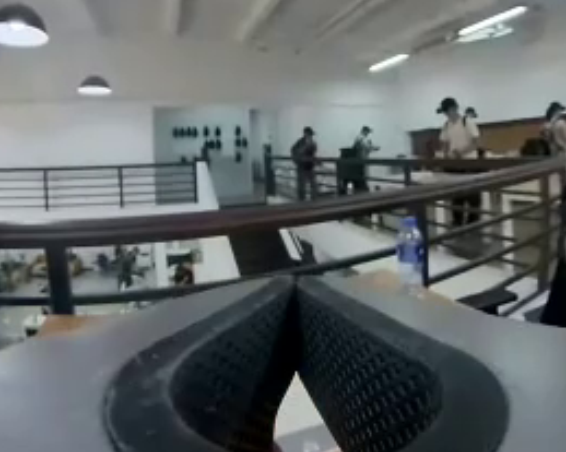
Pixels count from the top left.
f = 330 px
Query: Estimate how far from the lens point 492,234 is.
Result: 252.8 cm
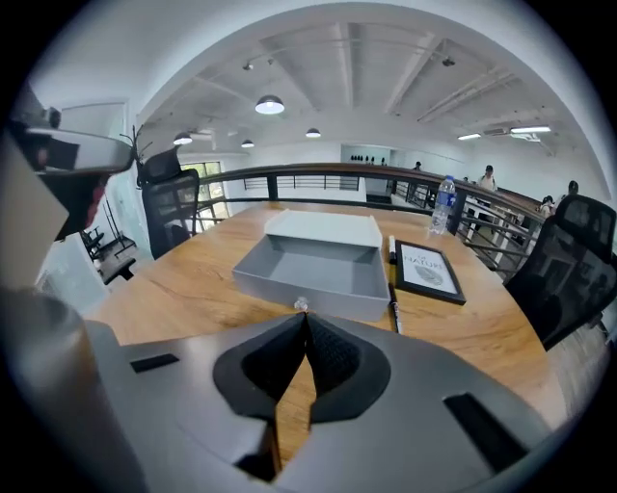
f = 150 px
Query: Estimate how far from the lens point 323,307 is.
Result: 21.0 cm
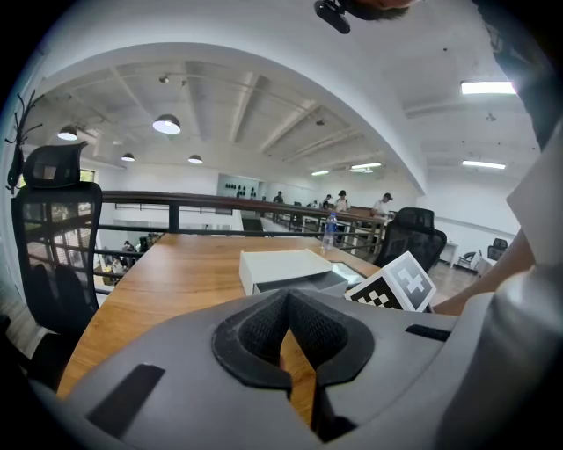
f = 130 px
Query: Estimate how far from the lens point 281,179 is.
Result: 624.6 cm
